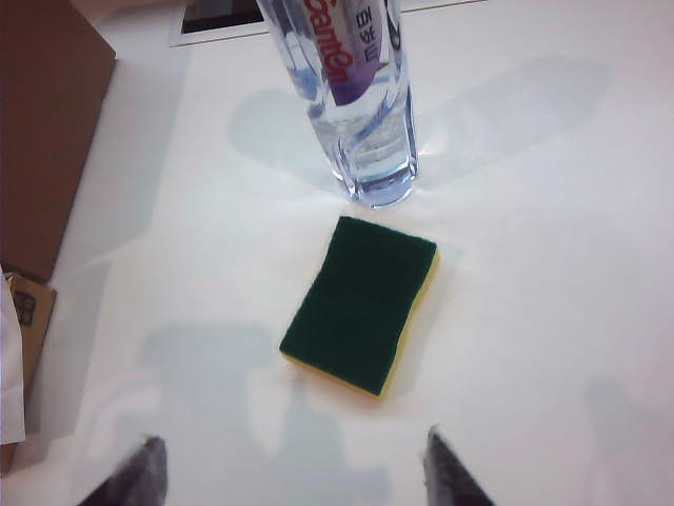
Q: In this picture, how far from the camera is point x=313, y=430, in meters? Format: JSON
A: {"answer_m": 0.305}
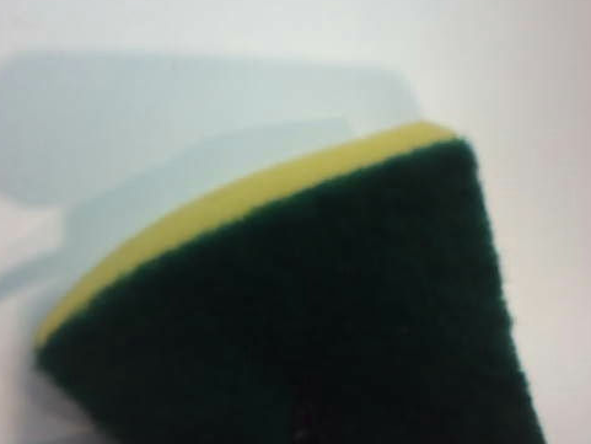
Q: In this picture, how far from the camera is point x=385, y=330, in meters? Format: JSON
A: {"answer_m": 0.081}
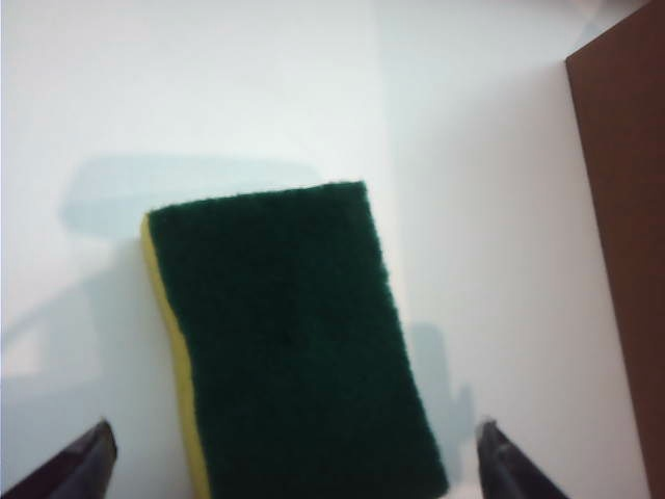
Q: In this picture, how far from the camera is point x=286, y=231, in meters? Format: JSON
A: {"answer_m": 0.141}
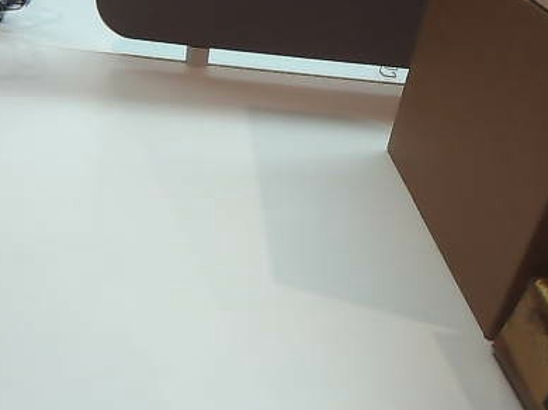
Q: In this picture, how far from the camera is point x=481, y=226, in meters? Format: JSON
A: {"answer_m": 0.395}
